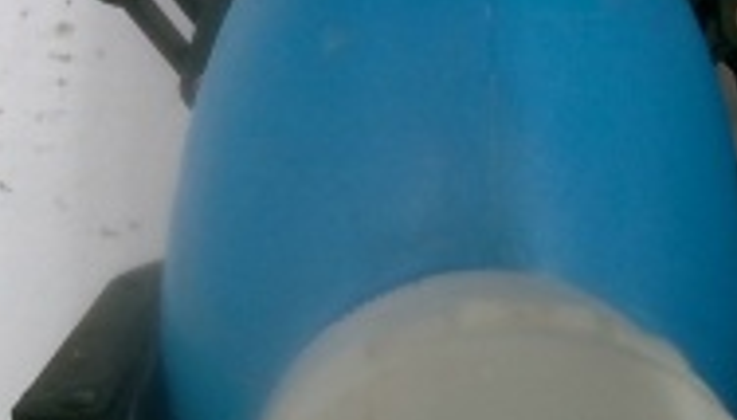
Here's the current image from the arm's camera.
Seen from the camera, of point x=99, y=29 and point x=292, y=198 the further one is point x=99, y=29.
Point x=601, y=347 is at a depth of 5.2 cm.
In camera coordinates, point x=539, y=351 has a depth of 5.1 cm.
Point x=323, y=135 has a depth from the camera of 6.6 cm.
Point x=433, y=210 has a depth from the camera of 6.2 cm.
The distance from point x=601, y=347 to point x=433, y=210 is 1.6 cm.
